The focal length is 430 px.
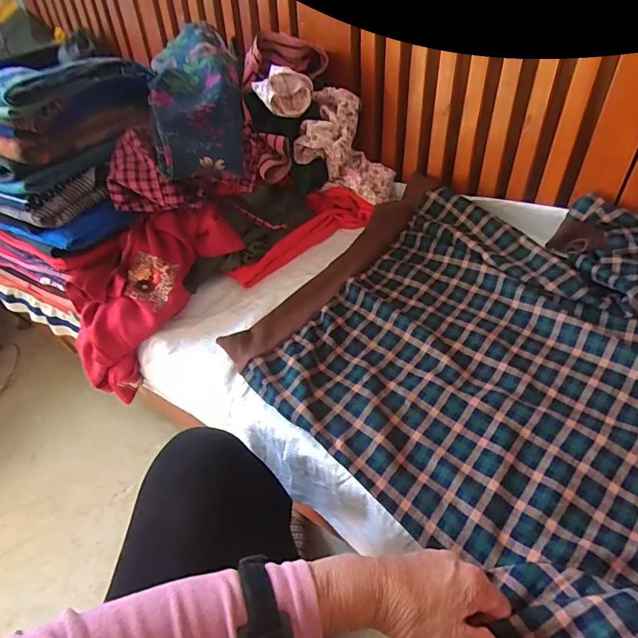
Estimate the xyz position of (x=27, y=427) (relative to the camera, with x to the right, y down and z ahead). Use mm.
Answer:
(-713, 265, 1056)

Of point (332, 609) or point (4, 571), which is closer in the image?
point (332, 609)

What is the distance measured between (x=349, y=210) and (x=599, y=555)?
569 millimetres

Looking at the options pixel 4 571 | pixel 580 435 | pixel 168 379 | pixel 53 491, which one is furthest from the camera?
pixel 53 491

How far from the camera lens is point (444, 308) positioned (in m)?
0.593

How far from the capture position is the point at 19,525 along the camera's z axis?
2.842 ft

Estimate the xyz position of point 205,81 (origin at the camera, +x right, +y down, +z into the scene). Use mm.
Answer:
(-170, -354, 643)

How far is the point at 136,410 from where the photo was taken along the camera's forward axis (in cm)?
100.0

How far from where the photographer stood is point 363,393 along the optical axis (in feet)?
1.626

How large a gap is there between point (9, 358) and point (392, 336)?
1.037 m

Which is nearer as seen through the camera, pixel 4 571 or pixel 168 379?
pixel 168 379

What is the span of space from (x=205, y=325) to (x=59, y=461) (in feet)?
2.031

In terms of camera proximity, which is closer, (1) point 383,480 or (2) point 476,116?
(1) point 383,480

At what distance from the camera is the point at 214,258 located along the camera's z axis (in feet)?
2.176

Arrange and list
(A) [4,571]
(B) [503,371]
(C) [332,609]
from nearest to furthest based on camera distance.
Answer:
(C) [332,609], (B) [503,371], (A) [4,571]

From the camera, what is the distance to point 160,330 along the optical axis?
0.617 meters

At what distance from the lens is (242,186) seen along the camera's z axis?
0.652m

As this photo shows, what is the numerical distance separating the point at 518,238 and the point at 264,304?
379 mm

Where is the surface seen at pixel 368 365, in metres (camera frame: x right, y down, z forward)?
(0.062, 0.057, 0.533)

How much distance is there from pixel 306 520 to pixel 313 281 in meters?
0.429

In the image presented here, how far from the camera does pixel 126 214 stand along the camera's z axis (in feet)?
2.129

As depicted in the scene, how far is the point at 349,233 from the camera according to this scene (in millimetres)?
739

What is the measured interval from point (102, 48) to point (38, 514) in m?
1.035
